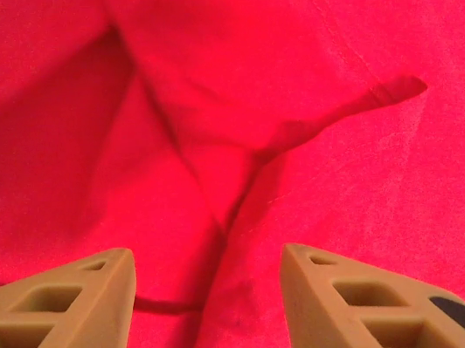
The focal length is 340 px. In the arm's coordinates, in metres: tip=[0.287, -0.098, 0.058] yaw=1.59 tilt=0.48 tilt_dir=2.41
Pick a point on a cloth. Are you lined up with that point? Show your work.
Cloth: pixel (214, 104)
Where the gripper would land: (170, 214)
Gap right in the image: about 0.017 m
Gap up in the image: about 0.042 m
Image right, in the arm's axes = (cos(yaw), sin(yaw)) = (cos(1.59), sin(1.59)) = (-0.019, 1.000)
Image up, in the arm's axes = (-sin(yaw), cos(yaw)) = (-1.000, -0.019)
Move = gap right * image right + gap up * image up = 0.017 * (-0.019, 1.000) + 0.042 * (-1.000, -0.019) = (-0.042, 0.016) m
Goal = tip + move = (0.287, -0.098) + (-0.042, 0.016) = (0.245, -0.082) m
Length of the move = sqrt((-0.042)^2 + 0.016^2) = 0.045 m
Lined up (within 0.02 m)? 0.045 >= 0.02, so no
